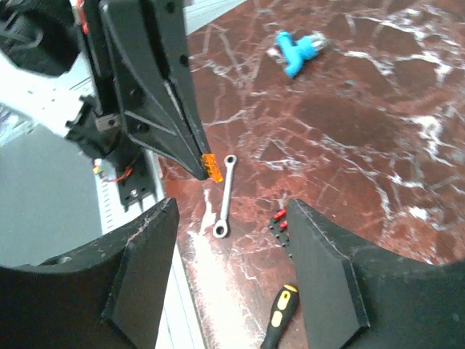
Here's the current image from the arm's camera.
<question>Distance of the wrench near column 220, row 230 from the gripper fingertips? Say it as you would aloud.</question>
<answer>thirty-four centimetres</answer>
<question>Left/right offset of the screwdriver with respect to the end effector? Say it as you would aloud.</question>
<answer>right seven centimetres</answer>
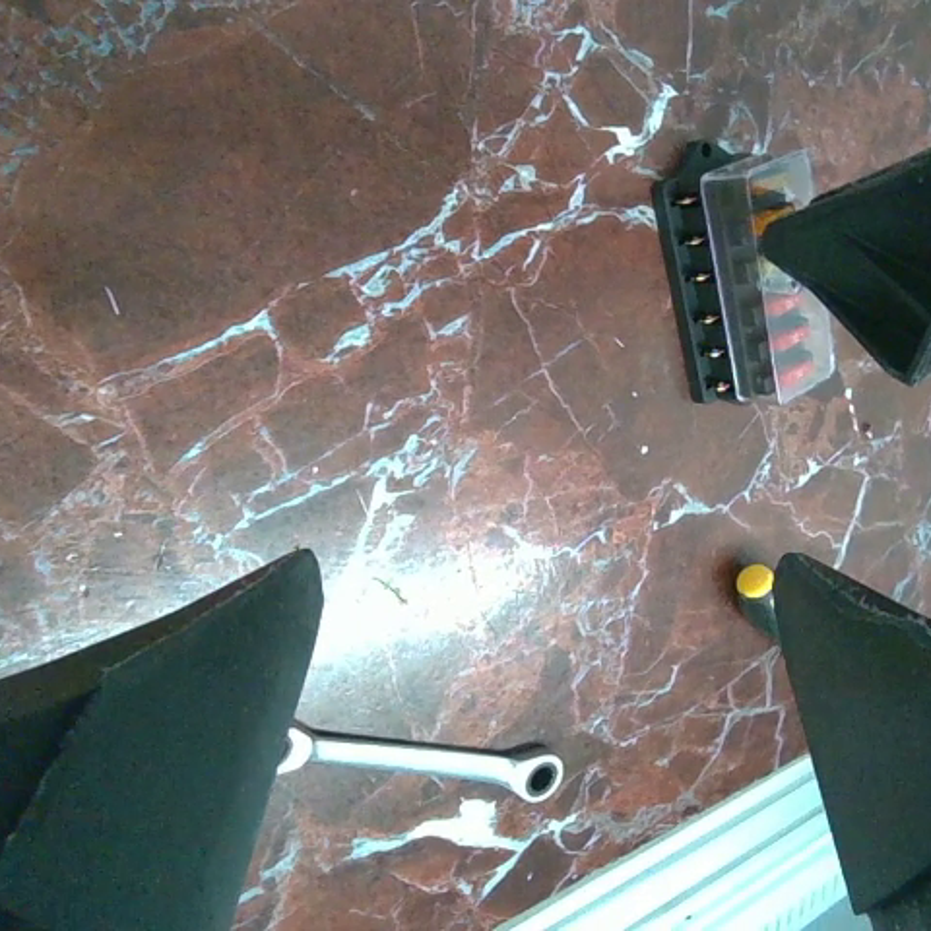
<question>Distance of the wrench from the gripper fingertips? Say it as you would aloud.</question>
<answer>twenty centimetres</answer>
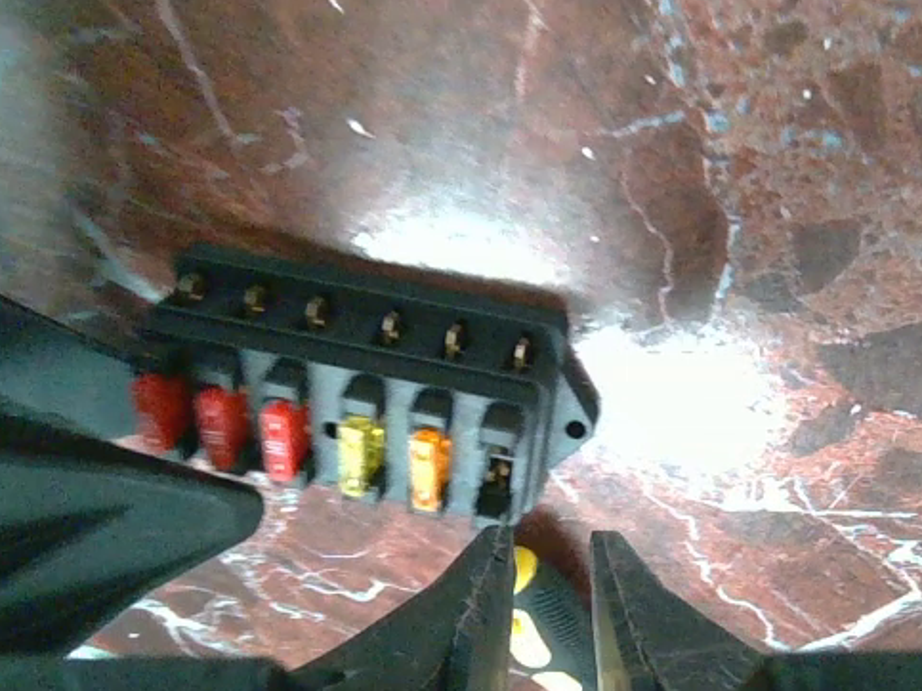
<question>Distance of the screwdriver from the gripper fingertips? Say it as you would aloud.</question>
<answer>six centimetres</answer>
